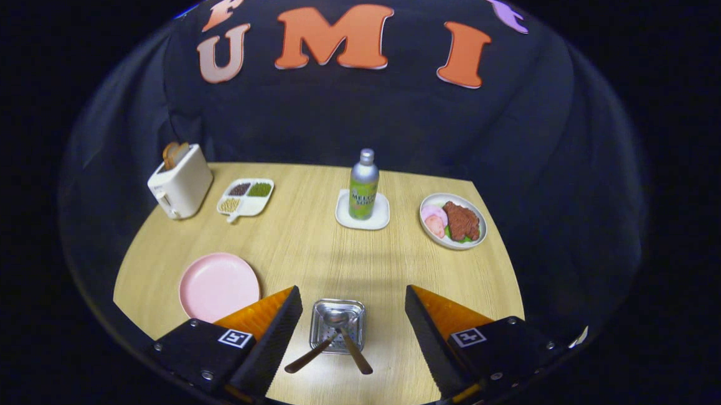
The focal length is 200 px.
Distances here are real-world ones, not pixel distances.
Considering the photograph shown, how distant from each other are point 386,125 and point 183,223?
718 mm

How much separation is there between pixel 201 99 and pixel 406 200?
36.20 inches

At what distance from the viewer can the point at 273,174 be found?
0.629 metres

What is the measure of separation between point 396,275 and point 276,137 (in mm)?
662

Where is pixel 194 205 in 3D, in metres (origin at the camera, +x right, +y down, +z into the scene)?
(-0.475, 0.005, 0.443)

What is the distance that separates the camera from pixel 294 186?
0.588 meters

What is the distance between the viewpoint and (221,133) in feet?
2.177

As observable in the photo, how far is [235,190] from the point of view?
1.734 ft

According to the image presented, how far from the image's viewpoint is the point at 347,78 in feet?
1.655

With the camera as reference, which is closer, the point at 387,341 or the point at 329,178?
the point at 387,341

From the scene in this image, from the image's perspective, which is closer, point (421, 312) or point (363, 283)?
point (421, 312)

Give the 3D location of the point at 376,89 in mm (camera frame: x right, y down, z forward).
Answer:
(51, -392, 529)

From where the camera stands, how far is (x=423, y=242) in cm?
46.3

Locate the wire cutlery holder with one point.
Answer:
(337, 325)

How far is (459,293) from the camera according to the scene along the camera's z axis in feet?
1.165

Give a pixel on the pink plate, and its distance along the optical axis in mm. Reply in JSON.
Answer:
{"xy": [219, 285], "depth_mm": 310}

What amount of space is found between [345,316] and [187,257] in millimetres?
405

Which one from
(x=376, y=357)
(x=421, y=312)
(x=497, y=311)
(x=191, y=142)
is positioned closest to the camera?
(x=421, y=312)

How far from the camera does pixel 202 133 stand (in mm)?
661

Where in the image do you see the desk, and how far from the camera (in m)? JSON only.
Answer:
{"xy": [325, 244], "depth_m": 0.439}
